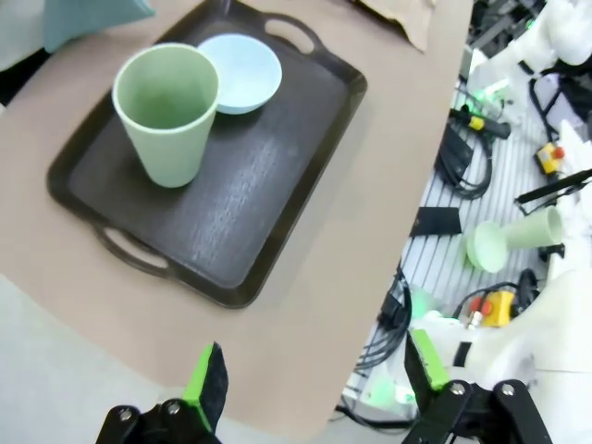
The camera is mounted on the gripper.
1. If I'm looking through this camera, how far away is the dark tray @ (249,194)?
40.3 cm.
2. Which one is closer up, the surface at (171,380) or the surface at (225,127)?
The surface at (171,380).
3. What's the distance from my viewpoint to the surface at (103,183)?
34.9 cm.
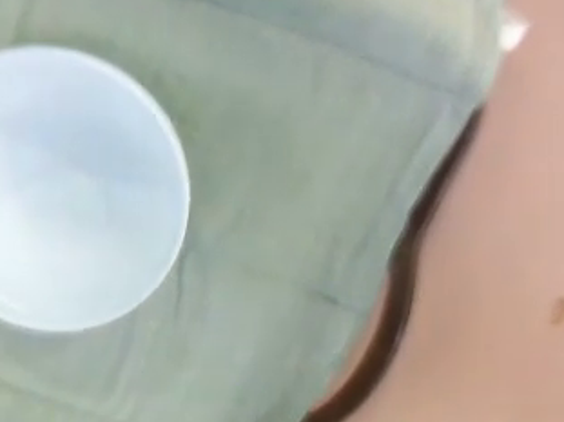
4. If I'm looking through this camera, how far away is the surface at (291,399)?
31.6 cm.
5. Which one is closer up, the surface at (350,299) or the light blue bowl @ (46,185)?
The light blue bowl @ (46,185).
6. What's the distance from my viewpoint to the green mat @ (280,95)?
28.5 cm.
